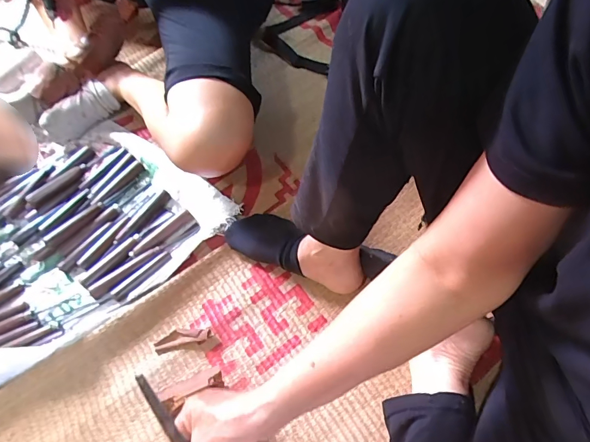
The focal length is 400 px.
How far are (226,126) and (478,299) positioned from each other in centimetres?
37.8

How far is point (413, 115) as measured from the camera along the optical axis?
0.273 metres

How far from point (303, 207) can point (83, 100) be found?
49.8cm

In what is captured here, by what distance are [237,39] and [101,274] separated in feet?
1.374

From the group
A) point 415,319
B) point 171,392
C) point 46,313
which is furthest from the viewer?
point 46,313

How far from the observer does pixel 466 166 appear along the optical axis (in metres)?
0.290

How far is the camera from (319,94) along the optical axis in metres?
0.792

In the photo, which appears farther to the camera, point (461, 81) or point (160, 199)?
point (160, 199)

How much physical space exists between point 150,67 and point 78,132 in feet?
0.677

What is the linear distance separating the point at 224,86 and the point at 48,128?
38.8 centimetres

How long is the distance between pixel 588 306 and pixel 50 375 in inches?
23.71

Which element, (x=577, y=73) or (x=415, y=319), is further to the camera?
(x=415, y=319)

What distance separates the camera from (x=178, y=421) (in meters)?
0.395

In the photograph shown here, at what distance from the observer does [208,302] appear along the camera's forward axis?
0.597m

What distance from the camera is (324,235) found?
1.568 feet

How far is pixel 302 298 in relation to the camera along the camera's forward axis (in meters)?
0.586

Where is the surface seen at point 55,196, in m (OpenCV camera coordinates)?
(-0.403, -0.041, 0.673)

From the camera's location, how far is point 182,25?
0.606m

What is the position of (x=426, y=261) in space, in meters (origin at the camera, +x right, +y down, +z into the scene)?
(0.108, 0.033, 0.325)

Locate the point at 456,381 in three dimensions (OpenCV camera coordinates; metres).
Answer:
(0.187, 0.186, 0.461)

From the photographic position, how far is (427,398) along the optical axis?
18.06 inches

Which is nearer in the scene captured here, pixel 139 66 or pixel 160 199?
pixel 160 199

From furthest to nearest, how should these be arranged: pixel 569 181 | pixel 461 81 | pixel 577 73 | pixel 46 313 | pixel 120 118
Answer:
pixel 120 118 → pixel 46 313 → pixel 461 81 → pixel 569 181 → pixel 577 73
